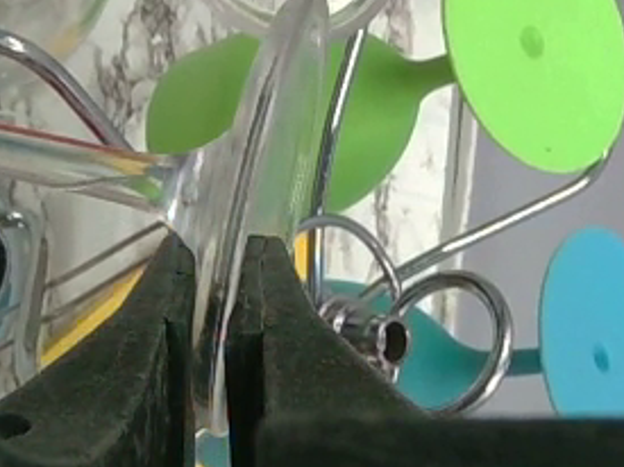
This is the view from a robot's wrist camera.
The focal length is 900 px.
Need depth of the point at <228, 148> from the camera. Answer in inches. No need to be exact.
6 in
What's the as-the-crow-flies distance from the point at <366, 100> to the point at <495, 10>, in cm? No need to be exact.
6 cm
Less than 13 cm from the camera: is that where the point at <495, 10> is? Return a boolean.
false
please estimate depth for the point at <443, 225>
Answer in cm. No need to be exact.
77 cm
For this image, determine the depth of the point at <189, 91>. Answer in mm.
335 mm
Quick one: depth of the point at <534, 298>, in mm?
738 mm
